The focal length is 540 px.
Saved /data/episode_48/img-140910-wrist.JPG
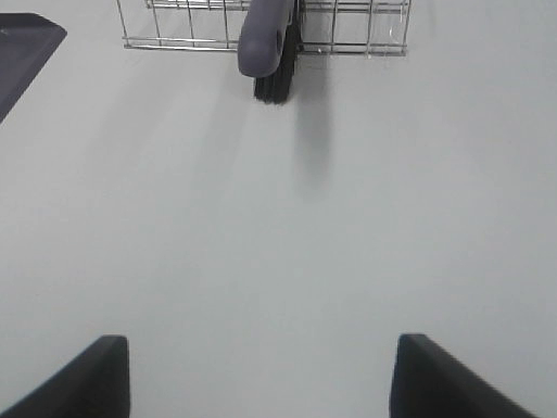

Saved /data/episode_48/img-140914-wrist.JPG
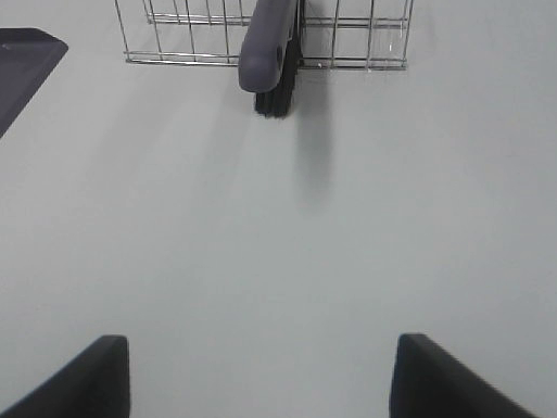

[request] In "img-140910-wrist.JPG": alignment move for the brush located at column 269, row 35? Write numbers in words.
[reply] right by one centimetre, then up by seven centimetres
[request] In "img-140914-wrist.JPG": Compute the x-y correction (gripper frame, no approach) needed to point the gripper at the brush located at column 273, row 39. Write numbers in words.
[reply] right by two centimetres, then up by six centimetres
